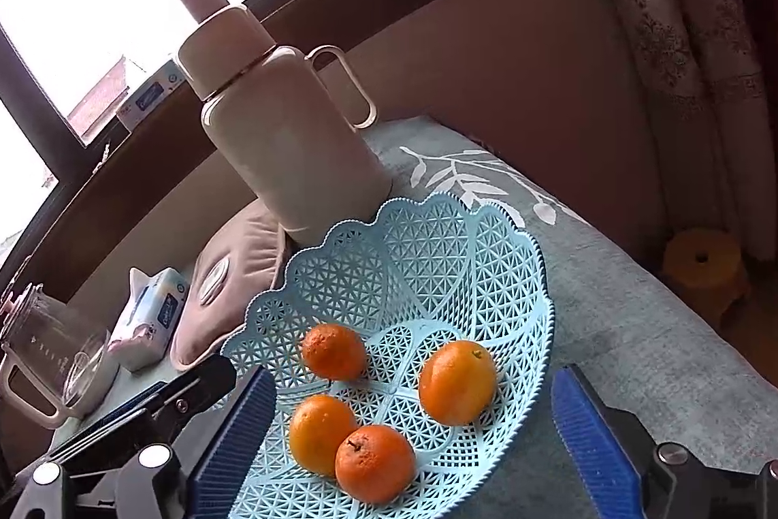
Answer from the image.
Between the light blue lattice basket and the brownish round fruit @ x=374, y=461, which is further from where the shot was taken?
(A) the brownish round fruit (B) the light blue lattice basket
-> (B) the light blue lattice basket
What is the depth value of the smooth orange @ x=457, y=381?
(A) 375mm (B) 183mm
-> (B) 183mm
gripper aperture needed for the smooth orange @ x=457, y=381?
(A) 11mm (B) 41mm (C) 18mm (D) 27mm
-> (B) 41mm
